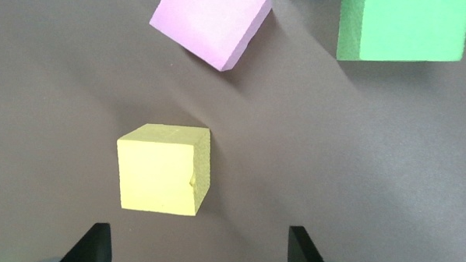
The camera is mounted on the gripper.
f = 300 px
**To pass between the pink block seen at (210, 7) and the green block seen at (401, 8) without going around either, which side of the green block seen at (401, 8) should the fingers skim past, right or left?**
Left

**If you tore the picture into two strips with a vertical tear separating the green block seen at (401, 8) from the yellow block seen at (164, 168), which strip would the yellow block seen at (164, 168) be on, the left or right strip?**
Left

